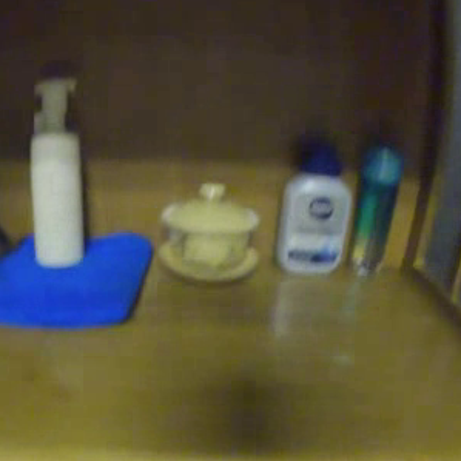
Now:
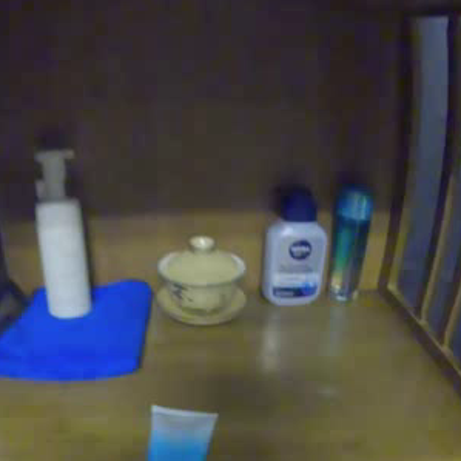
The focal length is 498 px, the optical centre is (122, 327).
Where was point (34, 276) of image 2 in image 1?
[24, 221]
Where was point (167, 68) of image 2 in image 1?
[187, 8]
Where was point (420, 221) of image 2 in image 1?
[453, 190]
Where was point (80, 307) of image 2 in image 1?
[71, 256]
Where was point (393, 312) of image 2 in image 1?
[421, 288]
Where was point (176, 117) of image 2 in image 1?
[194, 58]
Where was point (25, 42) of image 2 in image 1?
out of view
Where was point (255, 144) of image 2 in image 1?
[277, 92]
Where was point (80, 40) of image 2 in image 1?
out of view
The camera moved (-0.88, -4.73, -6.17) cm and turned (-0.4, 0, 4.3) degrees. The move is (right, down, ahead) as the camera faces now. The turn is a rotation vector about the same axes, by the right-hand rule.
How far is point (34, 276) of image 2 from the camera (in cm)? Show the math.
Match in image 1: (24, 221)
Lens distortion: too large to triangulate
Depth ≈ 54.3 cm
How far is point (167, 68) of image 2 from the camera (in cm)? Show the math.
Match in image 1: (187, 8)
Lens distortion: too large to triangulate
Depth ≈ 39.9 cm
